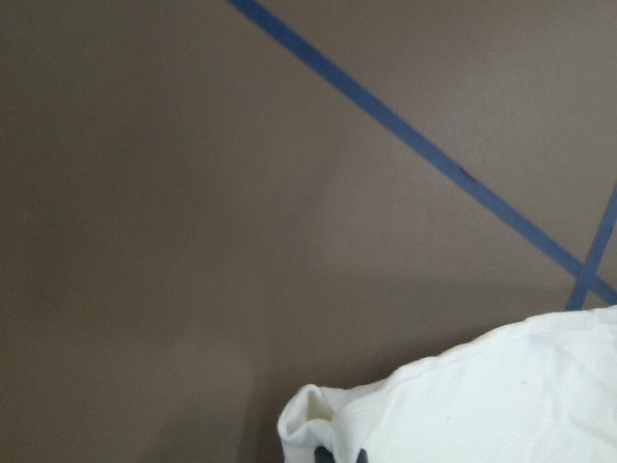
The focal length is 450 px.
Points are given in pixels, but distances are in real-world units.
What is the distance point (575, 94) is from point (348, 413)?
0.234m

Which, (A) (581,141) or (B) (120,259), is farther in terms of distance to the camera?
(A) (581,141)

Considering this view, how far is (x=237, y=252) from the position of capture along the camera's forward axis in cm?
20.5

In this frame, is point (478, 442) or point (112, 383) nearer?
point (112, 383)

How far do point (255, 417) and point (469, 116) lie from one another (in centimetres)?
19.2

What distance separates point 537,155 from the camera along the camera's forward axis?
261 millimetres

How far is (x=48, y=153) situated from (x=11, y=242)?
1.55 inches

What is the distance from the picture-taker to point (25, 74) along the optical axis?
188 mm

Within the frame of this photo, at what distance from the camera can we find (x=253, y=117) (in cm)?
21.4

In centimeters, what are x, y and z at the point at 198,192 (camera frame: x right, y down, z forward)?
(-5.0, -1.9, 20.3)

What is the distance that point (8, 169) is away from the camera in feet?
0.599

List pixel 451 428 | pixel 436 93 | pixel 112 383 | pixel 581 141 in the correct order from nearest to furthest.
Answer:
pixel 112 383 → pixel 451 428 → pixel 436 93 → pixel 581 141

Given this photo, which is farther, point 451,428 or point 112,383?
point 451,428

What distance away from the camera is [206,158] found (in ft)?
0.676

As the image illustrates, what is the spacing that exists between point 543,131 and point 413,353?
0.153 metres

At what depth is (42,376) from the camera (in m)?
0.179

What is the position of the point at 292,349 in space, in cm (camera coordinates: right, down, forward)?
(-0.8, 5.3, 20.7)

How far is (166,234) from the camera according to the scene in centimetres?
19.7

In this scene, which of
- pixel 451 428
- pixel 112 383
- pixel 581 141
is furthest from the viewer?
pixel 581 141

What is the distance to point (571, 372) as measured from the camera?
9.64 inches

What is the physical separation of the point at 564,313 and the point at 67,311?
9.83 inches

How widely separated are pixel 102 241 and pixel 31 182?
1.45 inches

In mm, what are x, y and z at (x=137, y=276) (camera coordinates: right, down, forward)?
(-73, 18, 192)
